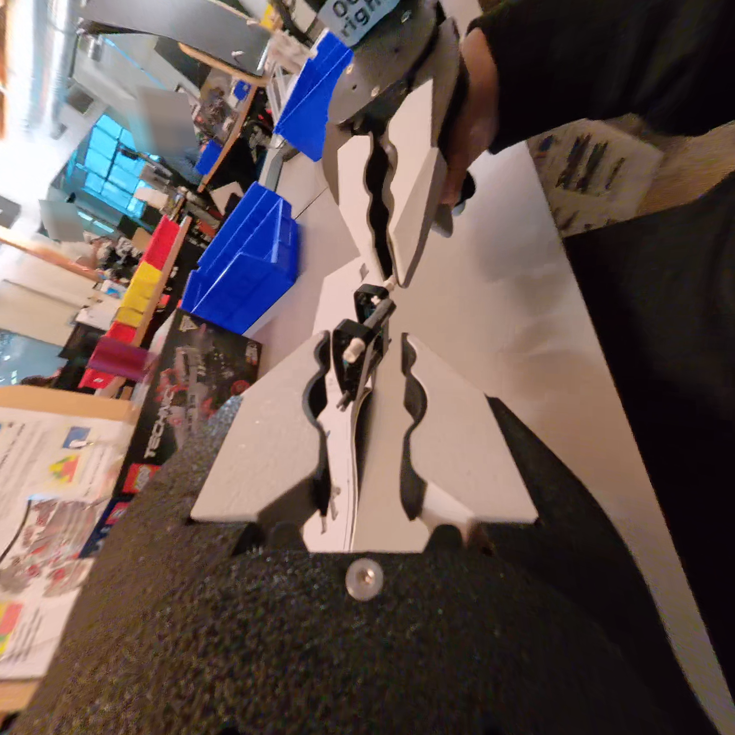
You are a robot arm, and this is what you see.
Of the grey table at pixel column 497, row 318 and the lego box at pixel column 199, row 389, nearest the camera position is the grey table.
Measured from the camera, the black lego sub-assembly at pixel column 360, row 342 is 12 centimetres away.
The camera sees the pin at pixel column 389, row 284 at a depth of 15 centimetres.
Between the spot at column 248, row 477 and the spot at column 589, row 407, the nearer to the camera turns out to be the spot at column 248, row 477.
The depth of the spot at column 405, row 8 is 17 centimetres.
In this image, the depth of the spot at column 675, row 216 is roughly 25 centimetres.
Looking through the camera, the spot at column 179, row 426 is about 39 centimetres away.
